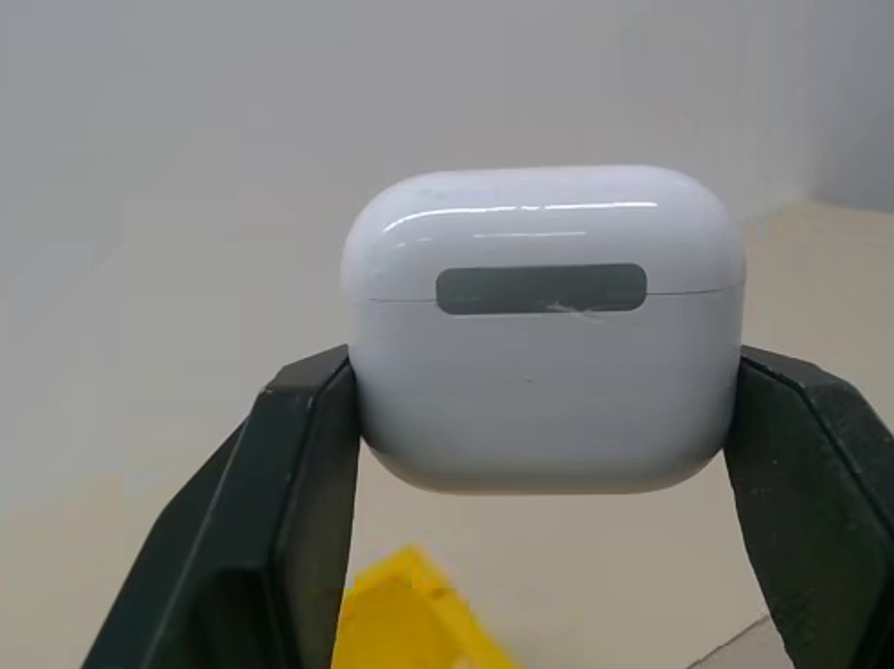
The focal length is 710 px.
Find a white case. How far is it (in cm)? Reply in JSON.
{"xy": [547, 312], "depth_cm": 8.2}
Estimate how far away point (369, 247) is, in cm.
8.3
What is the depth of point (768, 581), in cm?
8.0
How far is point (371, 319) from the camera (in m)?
0.084
